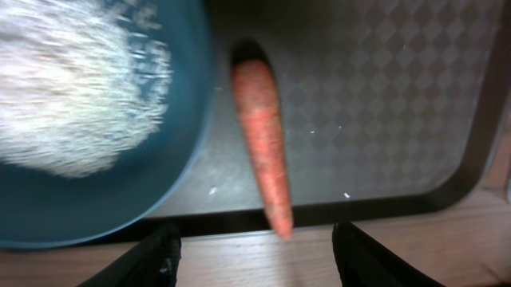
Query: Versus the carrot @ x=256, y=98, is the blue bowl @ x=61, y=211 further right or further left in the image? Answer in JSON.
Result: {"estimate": "left"}
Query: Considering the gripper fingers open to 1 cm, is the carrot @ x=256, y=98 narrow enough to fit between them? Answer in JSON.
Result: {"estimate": false}
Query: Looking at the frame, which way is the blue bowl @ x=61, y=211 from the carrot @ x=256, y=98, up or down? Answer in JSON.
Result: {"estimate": "down"}
